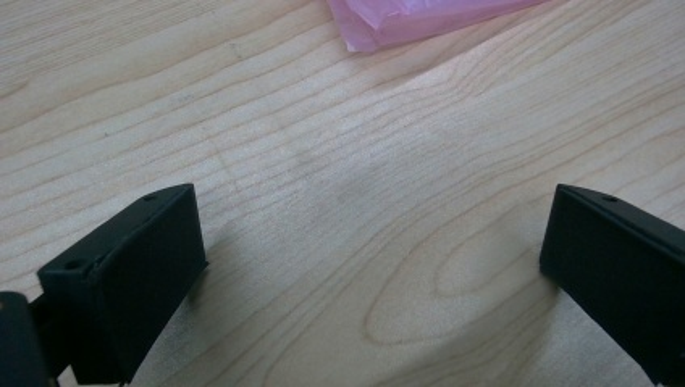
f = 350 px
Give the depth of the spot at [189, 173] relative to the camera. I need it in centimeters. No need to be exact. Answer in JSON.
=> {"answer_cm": 11}
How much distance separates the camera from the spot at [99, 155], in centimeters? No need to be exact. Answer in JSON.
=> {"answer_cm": 11}
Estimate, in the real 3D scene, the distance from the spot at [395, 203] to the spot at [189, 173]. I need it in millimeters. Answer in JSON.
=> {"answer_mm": 63}
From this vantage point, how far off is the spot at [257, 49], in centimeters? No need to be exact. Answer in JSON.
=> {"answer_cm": 13}
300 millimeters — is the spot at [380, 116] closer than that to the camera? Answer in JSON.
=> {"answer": true}
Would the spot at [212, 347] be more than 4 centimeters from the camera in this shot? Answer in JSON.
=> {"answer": true}
